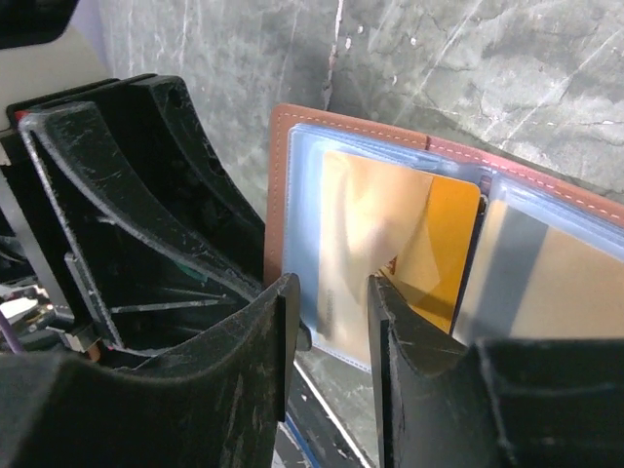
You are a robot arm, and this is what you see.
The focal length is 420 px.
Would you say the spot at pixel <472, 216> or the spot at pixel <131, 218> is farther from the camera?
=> The spot at pixel <131, 218> is further away.
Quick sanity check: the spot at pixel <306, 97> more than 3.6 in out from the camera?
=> Yes.
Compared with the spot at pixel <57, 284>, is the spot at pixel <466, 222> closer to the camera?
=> Yes.
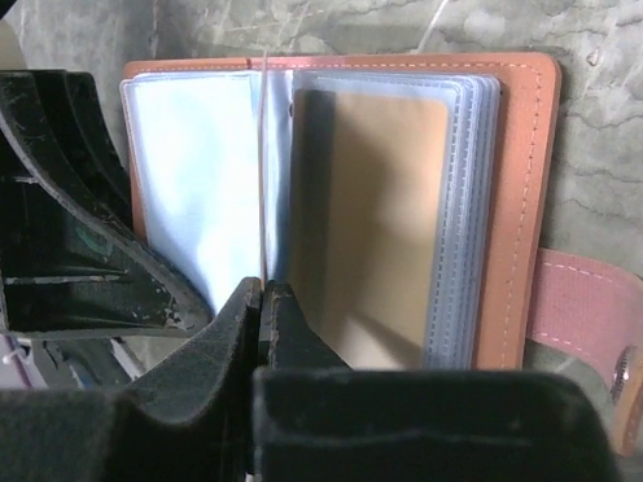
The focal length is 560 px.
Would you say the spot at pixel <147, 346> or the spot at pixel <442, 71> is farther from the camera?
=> The spot at pixel <147, 346> is further away.
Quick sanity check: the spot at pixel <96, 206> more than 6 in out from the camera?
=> Yes.
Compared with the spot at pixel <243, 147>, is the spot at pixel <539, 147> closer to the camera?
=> Yes.
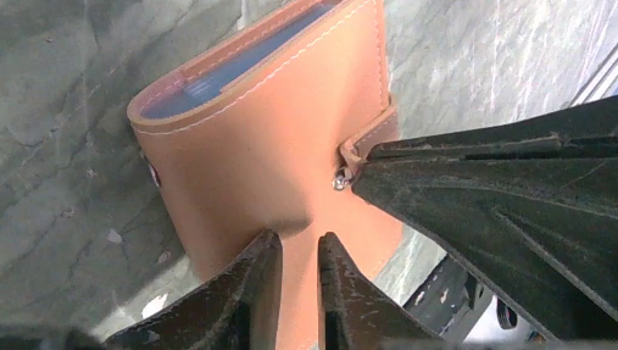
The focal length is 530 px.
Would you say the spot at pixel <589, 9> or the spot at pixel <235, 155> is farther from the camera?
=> The spot at pixel <589, 9> is further away.
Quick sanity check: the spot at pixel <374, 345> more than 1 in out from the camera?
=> Yes.
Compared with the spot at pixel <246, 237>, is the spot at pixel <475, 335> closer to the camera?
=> No.
